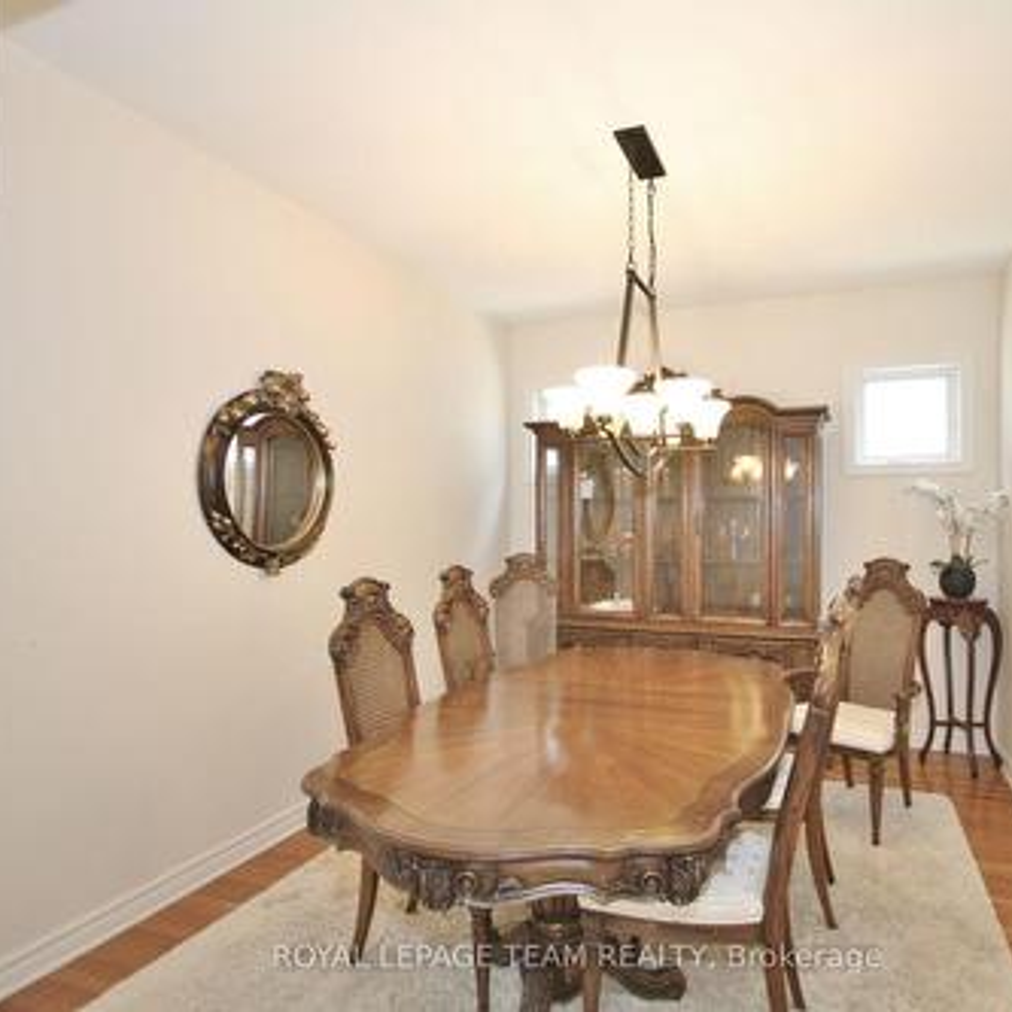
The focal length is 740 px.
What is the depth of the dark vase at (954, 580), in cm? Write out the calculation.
Edges: (957, 554), (957, 600)
Actual span ≈ 23.5 cm
Apparent span = 600 − 554 = 46 px
Depth = focal length × actual span / apparent span = 740 × 23.5 / 46 = 378.0 cm
